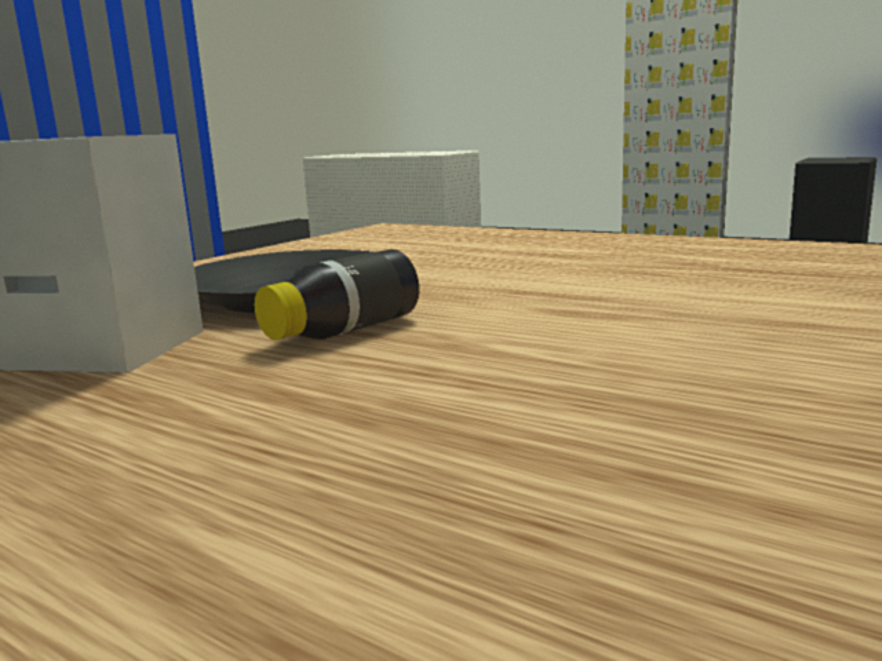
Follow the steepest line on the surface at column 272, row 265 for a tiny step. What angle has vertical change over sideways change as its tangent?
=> 29 deg
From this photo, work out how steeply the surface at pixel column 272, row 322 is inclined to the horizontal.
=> 90 deg
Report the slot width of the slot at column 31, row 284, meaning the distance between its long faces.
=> 9 millimetres
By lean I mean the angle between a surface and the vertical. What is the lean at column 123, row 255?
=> 0 deg
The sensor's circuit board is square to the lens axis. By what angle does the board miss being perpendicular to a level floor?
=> 16 deg
